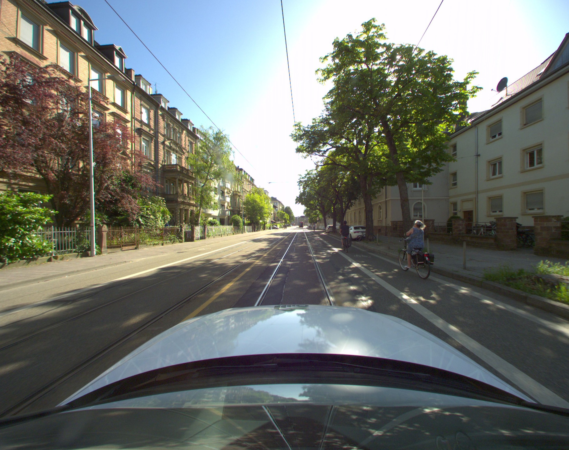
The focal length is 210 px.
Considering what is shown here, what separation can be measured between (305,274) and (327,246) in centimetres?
890

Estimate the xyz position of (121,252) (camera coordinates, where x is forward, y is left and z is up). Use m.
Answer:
(12.39, 9.73, -1.65)

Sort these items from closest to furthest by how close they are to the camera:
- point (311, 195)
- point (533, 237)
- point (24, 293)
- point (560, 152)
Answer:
point (24, 293), point (533, 237), point (560, 152), point (311, 195)

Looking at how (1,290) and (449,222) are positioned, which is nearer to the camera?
(1,290)

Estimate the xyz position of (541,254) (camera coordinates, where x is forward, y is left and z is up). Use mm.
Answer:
(8448, -10025, -1201)

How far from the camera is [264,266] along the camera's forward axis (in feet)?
26.3

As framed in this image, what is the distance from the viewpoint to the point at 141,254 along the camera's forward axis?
472 inches

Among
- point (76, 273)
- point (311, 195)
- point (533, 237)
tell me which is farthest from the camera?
point (311, 195)

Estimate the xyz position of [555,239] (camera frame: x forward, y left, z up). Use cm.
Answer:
(804, -1008, -60)

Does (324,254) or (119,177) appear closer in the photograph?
(324,254)

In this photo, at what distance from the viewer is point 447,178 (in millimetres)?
22348

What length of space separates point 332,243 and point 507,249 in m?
10.1

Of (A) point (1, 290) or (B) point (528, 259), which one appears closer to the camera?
(A) point (1, 290)

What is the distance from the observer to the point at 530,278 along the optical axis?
4.67 meters

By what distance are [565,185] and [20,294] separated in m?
24.5

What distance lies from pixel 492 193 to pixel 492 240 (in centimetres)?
988

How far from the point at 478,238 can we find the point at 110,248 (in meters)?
20.0

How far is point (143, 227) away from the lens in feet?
53.8

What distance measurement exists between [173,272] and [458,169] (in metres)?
25.9

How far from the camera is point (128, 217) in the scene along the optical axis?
1640cm

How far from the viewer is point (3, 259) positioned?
24.5 ft

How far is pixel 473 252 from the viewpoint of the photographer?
992 cm

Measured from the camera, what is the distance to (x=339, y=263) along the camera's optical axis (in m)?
8.39
